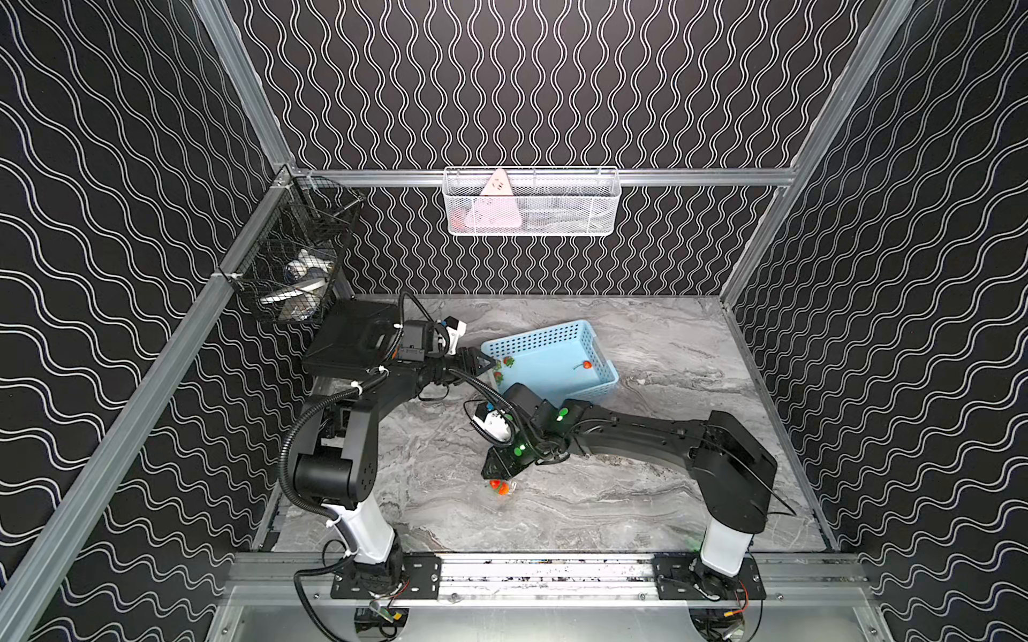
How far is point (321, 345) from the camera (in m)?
1.034
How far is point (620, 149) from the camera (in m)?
0.931
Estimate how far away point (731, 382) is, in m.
1.038
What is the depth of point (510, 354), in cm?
106.6
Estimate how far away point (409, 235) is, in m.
1.104
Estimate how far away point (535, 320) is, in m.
1.172
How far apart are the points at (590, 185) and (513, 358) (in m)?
0.467
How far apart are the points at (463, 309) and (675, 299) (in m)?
0.650
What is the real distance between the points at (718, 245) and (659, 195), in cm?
25.4
